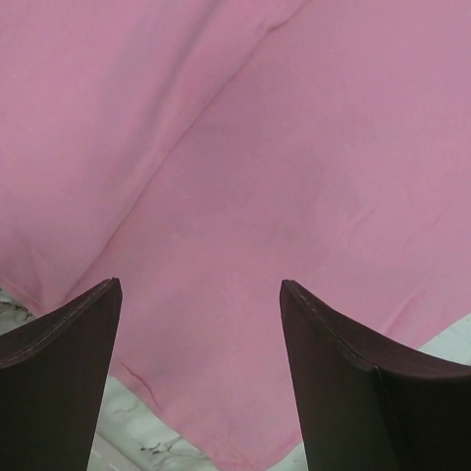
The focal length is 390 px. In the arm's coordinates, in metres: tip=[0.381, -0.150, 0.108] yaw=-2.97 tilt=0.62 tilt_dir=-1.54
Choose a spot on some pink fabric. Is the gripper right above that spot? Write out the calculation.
Pink fabric: pixel (354, 166)
Where the gripper would land: (192, 234)
Error right in the image ≈ 0.098 m
Error up in the image ≈ 0.041 m
Image right, in the arm's axes = (cos(yaw), sin(yaw)) = (cos(-2.97), sin(-2.97)) = (-0.985, -0.171)
Image up, in the arm's axes = (-sin(yaw), cos(yaw)) = (0.171, -0.985)
Move = error right × image right + error up × image up = 0.098 × (-0.985, -0.171) + 0.041 × (0.171, -0.985) = (-0.090, -0.057) m
Target = tip + move = (0.381, -0.150) + (-0.090, -0.057) = (0.291, -0.207) m
Length of the move = √((-0.090)² + (-0.057)²) = 0.107 m
Lined up (within 0.02 m)? 0.107 ≥ 0.02, so no
